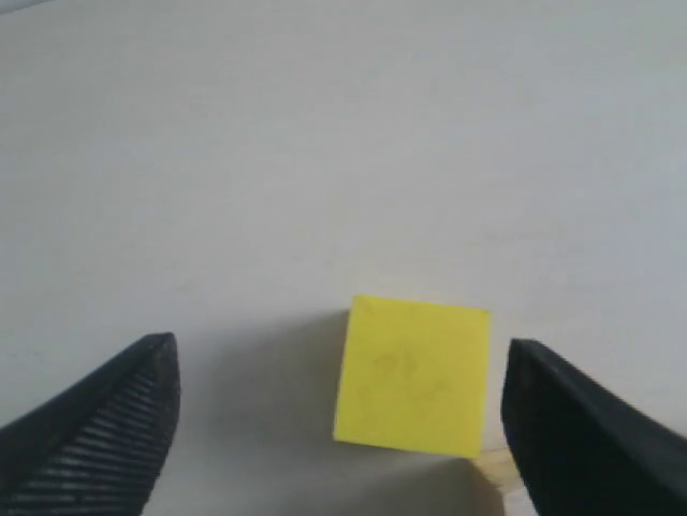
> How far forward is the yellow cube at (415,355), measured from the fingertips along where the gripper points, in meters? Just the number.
0.09
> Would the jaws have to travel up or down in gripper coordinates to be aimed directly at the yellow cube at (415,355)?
down
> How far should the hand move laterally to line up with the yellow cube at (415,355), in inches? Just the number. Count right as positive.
1
